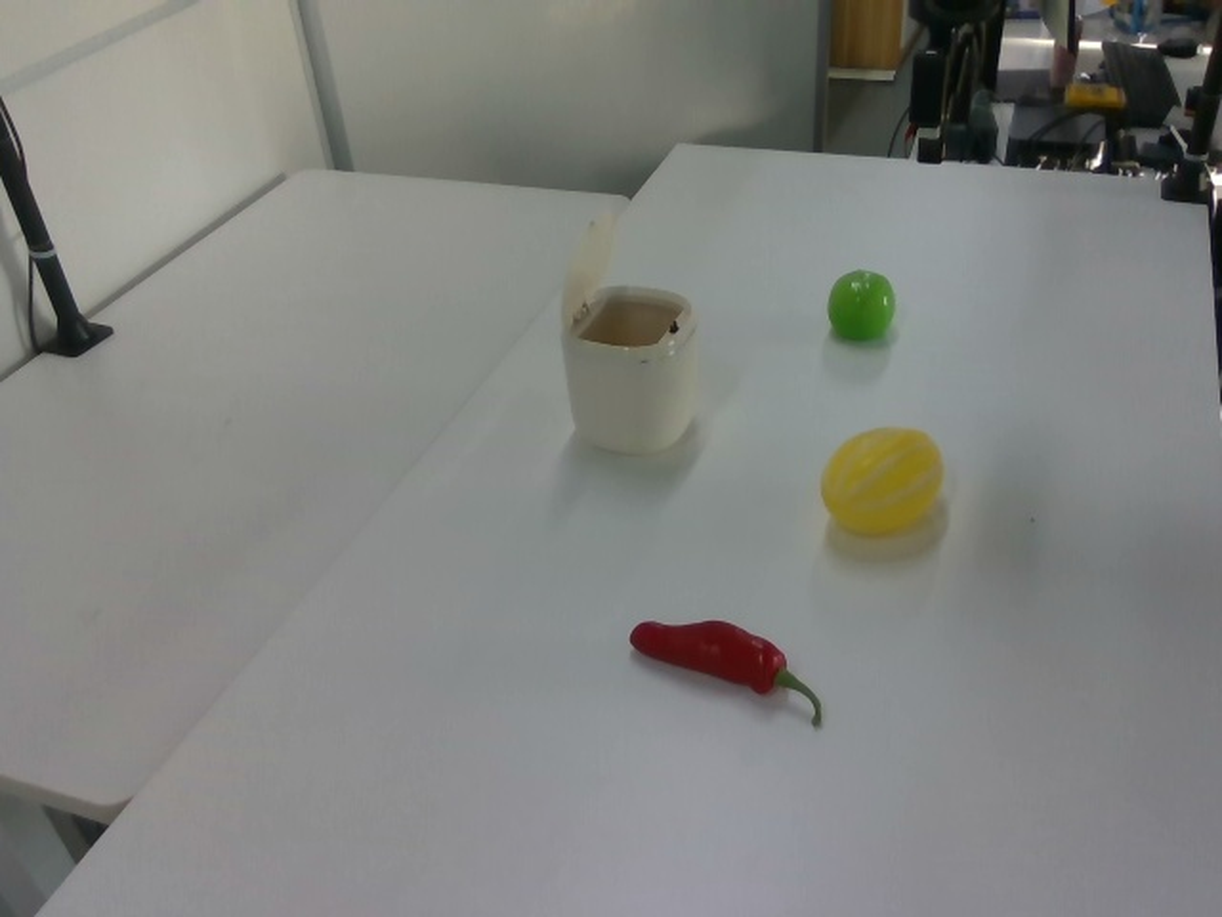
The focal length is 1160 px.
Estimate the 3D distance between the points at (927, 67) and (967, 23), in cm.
4.9
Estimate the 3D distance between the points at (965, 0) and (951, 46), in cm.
3.7
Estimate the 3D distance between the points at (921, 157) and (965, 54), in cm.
9.0
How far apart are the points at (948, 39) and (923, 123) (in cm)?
6.9
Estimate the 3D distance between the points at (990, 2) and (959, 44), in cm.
4.2
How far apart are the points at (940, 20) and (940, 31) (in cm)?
0.9
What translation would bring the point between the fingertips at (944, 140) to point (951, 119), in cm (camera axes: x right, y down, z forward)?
1.6, -2.8, 2.9
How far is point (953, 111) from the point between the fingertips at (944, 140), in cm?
4.4
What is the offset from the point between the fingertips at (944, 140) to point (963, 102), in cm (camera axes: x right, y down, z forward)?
2.2, -3.9, 1.5
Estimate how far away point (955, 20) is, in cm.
95.7
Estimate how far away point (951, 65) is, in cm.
98.4
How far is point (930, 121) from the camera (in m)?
0.979
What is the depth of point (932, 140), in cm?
100.7
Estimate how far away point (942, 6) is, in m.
0.954
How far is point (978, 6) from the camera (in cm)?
95.2
